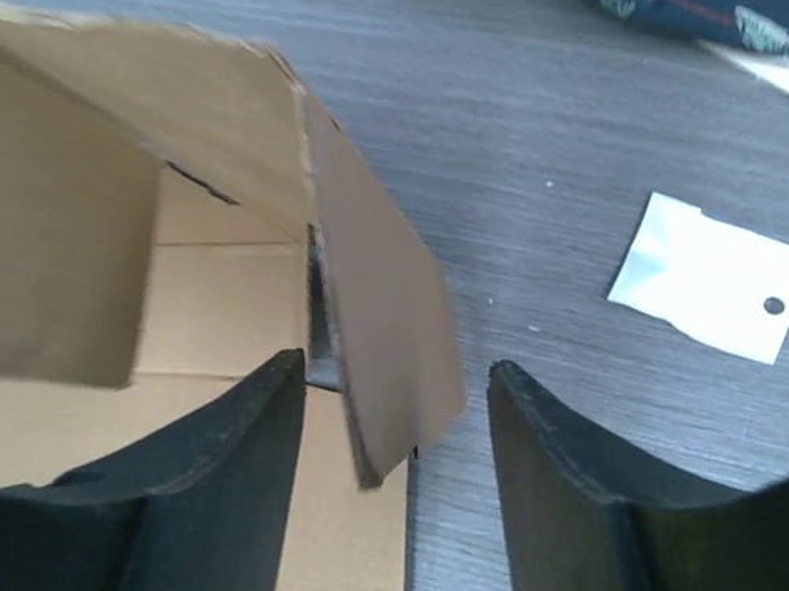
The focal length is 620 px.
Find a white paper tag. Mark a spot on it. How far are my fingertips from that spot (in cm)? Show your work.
Where the fingertips would meet: at (393, 369), depth ~ 14.9 cm
White paper tag: at (722, 281), depth ~ 24.8 cm
Forward = object depth - fingertip depth = 24.8 - 14.9 = 9.9 cm
Right of the fingertips ~ 13.1 cm
Down from the fingertips ~ -2.4 cm
Straight-line distance = sqrt(forward**2 + right**2 + down**2) = sqrt(9.9**2 + 13.1**2 + (-2.4)**2) = 16.6 cm
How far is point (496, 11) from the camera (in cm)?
28.5
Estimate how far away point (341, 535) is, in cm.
25.4
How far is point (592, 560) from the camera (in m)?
0.07
